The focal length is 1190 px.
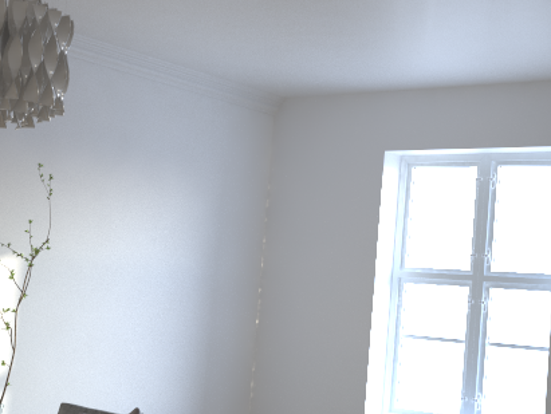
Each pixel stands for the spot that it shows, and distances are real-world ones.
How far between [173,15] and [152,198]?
1557 millimetres

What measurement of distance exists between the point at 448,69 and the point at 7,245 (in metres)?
2.71

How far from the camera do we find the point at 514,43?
6239 mm

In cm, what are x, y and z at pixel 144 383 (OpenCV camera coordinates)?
(-82, 110, 733)

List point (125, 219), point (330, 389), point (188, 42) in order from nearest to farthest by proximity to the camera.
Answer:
point (188, 42), point (125, 219), point (330, 389)

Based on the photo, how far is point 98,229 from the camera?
7.01m

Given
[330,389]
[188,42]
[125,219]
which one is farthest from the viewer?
[330,389]

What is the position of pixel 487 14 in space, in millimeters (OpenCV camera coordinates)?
(995, -911, 5706)

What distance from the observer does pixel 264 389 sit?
809cm

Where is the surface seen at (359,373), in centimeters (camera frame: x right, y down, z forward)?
(54, 106, 763)

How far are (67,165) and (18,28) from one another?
12.7 ft

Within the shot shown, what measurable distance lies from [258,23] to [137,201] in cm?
160

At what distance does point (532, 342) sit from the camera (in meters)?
7.22

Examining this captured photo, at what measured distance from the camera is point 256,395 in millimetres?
8116

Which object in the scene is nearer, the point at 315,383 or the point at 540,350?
the point at 540,350

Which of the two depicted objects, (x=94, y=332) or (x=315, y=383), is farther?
(x=315, y=383)

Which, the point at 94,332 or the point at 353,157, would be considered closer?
the point at 94,332

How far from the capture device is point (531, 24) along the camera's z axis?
584cm

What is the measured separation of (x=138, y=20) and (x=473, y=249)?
8.56 feet

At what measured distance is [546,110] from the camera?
7.08 meters

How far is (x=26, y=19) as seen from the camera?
3.08 meters

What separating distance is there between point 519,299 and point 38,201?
2.95m

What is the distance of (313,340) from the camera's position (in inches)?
311
